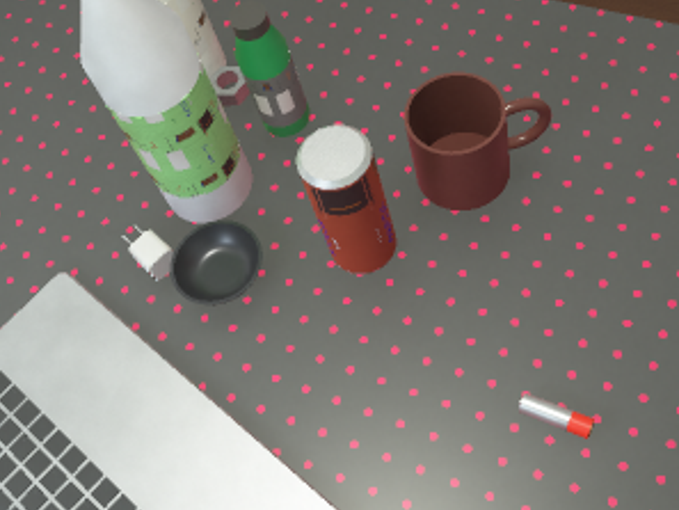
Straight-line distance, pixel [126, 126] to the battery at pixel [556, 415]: 367 mm.
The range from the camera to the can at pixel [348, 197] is 685 mm.
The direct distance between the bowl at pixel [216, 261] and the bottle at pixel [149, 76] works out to 189 mm.
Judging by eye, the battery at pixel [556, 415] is 691 mm from the camera.
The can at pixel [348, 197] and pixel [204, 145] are 137 mm apart.
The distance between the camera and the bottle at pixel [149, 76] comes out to 675 mm.
